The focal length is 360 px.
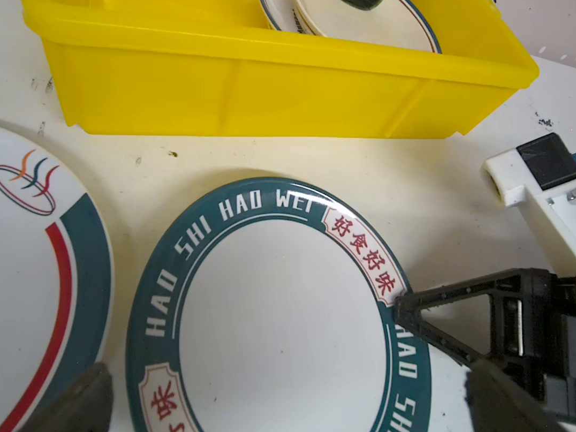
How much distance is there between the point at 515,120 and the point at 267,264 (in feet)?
1.232

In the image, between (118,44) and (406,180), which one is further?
(406,180)

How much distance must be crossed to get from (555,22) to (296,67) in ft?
1.731

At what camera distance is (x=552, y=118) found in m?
0.463

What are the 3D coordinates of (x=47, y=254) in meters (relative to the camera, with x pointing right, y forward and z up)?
(-0.127, 0.194, -0.018)

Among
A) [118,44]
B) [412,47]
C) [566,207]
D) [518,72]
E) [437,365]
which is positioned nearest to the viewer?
[118,44]

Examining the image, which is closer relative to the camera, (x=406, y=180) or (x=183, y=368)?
(x=183, y=368)

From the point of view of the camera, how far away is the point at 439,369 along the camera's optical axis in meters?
0.254

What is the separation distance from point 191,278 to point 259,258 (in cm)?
4.5

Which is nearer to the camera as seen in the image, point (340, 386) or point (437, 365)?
point (340, 386)

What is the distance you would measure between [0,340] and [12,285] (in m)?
0.024

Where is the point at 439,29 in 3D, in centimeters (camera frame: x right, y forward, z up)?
(16.2, 36.8, 18.7)

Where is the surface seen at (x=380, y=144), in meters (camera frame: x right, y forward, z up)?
(0.086, 0.333, 0.064)

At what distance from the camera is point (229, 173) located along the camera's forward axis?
265mm

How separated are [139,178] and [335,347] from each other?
0.162m

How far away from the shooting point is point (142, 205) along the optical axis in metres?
0.232

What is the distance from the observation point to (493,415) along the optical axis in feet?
0.288

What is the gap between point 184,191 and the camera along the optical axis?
0.247 meters

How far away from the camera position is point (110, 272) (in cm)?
18.9

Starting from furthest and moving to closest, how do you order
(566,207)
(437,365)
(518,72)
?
(518,72)
(437,365)
(566,207)

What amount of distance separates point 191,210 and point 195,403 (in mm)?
96

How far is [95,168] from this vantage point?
0.233 meters

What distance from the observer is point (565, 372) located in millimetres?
182
